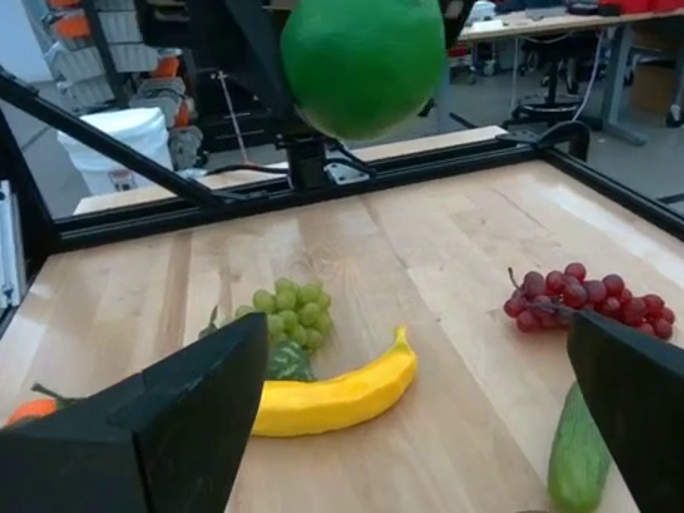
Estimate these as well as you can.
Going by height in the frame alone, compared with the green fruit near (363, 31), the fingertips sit lower.
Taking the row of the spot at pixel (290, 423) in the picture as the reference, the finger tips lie above it.
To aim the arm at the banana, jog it 0.049 meters left and 0.170 meters down.
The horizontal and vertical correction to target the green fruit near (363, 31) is 0.013 meters left and 0.068 meters up.
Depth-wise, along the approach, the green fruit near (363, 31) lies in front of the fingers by 0.093 meters.
